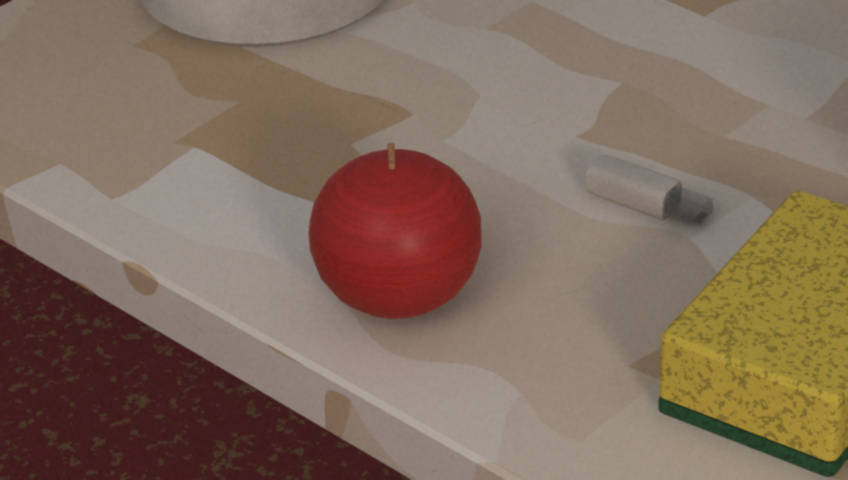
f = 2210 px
Distance, the spot at pixel (769, 154) to the plug at (645, 191)? 70 mm.
In the actual world, the sponge at (770, 341) is how far from the spot at pixel (348, 149)? 238 mm.
The spot at pixel (836, 246) further away than the spot at pixel (348, 149)? Answer yes or no. No.
How far is the spot at pixel (769, 154) from me, looking through this camera? 912 mm.
Give me the depth of the sponge at (770, 341). 756 mm.
Which has more distance from the camera: the spot at pixel (225, 163) or the spot at pixel (766, 312)? The spot at pixel (225, 163).
Need to know how much deeper the spot at pixel (415, 120) is than the spot at pixel (793, 234). 136 mm.
Between the spot at pixel (836, 246) and the spot at pixel (225, 163), how far is it? 264 mm.
